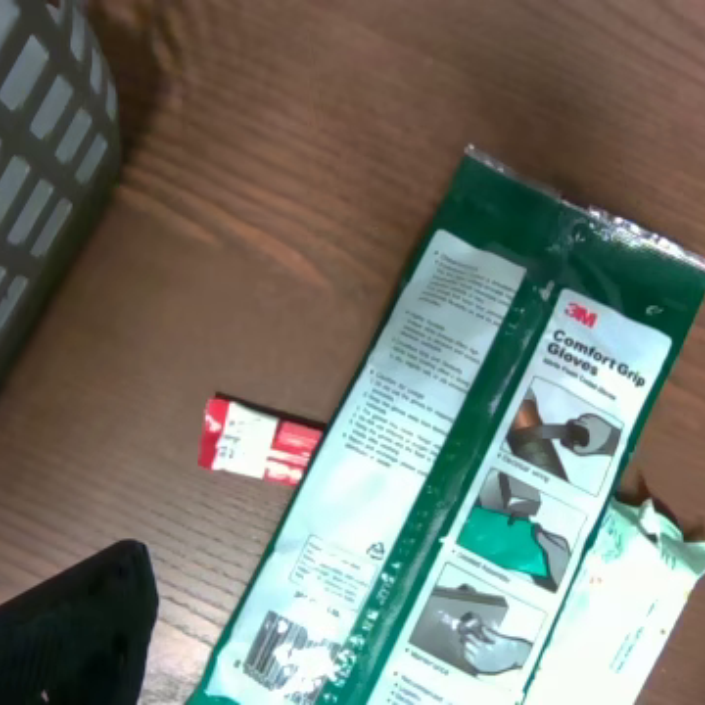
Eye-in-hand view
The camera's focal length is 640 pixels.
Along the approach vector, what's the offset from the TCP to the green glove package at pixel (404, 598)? 13.6 centimetres
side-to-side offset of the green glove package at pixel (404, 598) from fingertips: 1.4 centimetres left
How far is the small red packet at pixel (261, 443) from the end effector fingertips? 22.5 centimetres
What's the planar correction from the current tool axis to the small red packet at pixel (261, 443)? 8.4 centimetres left, then 10.0 centimetres down
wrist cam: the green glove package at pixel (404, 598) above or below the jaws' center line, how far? 15.1 centimetres down
